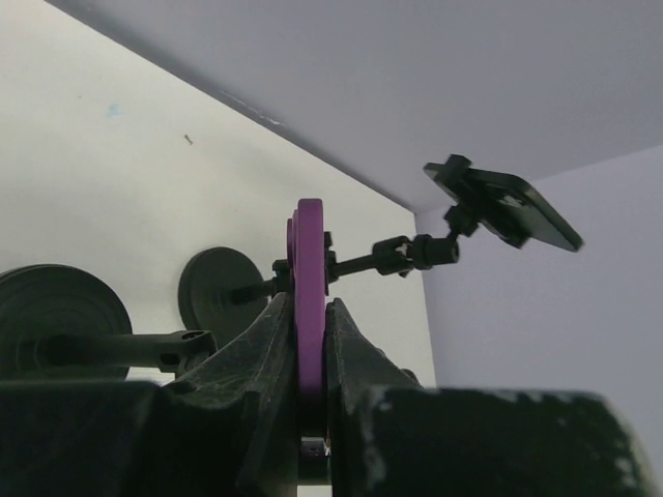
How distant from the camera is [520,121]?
654 mm

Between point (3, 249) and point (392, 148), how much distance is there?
53.5 cm

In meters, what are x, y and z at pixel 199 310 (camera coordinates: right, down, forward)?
(-0.126, 0.059, 0.428)

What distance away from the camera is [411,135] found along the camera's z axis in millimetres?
675

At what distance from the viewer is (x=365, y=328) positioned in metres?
0.694

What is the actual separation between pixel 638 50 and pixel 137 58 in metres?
0.560

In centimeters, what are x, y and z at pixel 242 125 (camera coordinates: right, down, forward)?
(-11.2, -15.5, 56.8)

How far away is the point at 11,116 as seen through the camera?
344 mm

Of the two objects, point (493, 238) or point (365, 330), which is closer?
point (365, 330)

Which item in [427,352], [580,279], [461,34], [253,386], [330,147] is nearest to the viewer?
[253,386]

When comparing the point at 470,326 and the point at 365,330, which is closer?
the point at 365,330

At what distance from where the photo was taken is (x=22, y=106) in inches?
13.89

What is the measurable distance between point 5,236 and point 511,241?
0.374 metres

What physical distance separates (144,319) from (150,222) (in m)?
0.093

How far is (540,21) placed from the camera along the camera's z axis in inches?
18.44

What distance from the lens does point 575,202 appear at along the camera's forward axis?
812mm

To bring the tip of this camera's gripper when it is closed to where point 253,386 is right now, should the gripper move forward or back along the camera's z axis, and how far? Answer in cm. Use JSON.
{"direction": "back", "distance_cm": 7.6}

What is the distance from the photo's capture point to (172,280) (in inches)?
16.92

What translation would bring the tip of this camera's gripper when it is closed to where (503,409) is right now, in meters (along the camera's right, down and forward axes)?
(0.018, -0.007, -0.117)

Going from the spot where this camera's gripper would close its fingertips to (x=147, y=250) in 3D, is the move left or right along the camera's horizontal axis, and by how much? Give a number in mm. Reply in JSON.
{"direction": "left", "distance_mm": 165}

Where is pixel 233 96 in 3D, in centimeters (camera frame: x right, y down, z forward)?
(-12.2, -18.9, 56.0)

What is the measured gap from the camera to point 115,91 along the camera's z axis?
1.397 feet

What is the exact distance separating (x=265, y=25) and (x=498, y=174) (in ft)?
0.987

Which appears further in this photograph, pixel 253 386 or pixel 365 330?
pixel 365 330

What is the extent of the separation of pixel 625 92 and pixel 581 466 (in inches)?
28.21

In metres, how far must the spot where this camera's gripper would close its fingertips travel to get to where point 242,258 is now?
0.353

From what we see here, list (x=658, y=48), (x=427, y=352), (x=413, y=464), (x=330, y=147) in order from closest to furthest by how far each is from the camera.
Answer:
(x=413, y=464) → (x=658, y=48) → (x=330, y=147) → (x=427, y=352)
